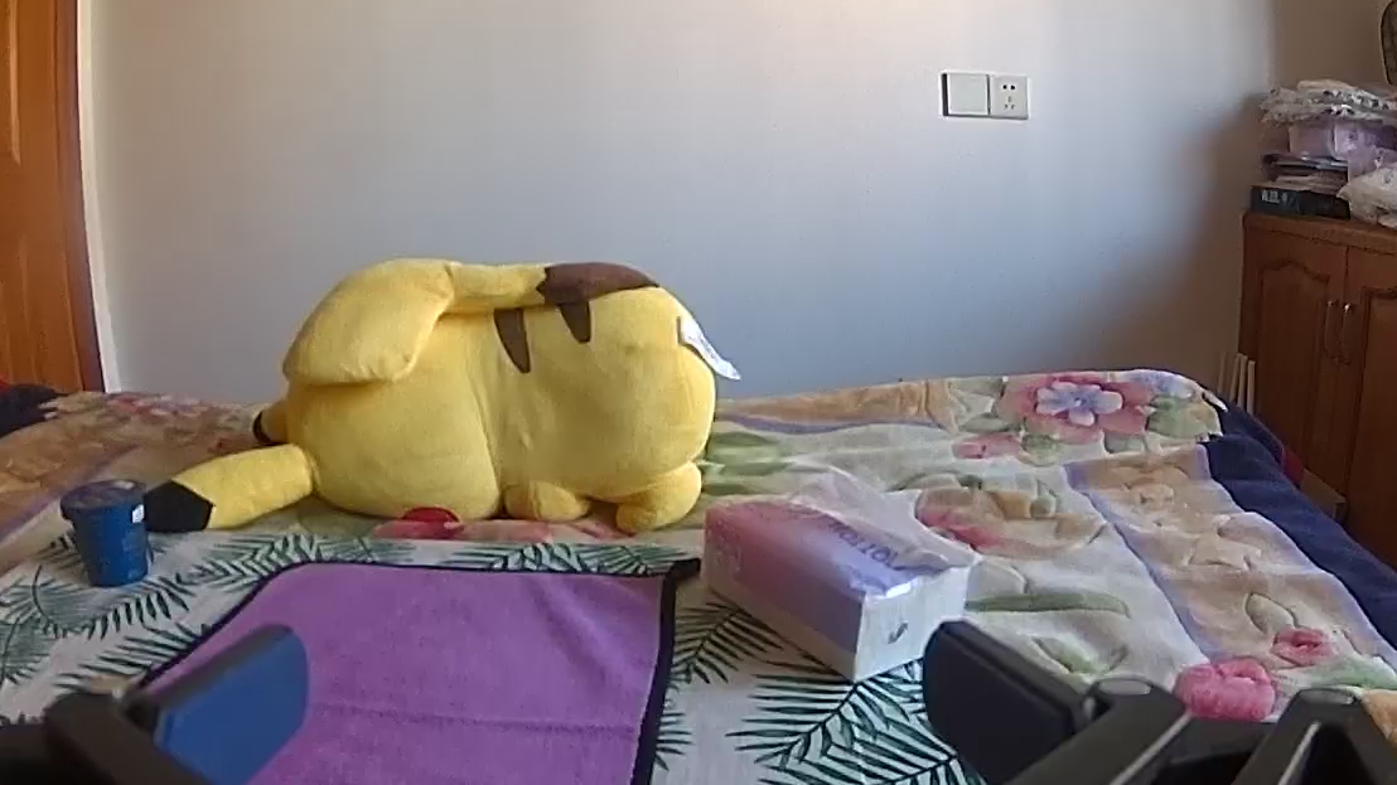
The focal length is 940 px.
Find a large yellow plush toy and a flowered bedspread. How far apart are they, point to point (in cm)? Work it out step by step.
Large yellow plush toy: at (472, 389), depth ≈ 77.5 cm
Flowered bedspread: at (1116, 561), depth ≈ 63.3 cm
Gap in the image plane ≈ 51.8 cm
Depth gap = 77.5 - 63.3 = 14.2 cm
Distance = √(gap in the image plane² + depth gap²) = √(51.8² + 14.2²) = 53.7 cm
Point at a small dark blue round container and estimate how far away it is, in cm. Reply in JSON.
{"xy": [107, 509], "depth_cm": 58.6}
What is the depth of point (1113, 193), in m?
1.59
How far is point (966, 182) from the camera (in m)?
1.64
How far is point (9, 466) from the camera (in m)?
0.80
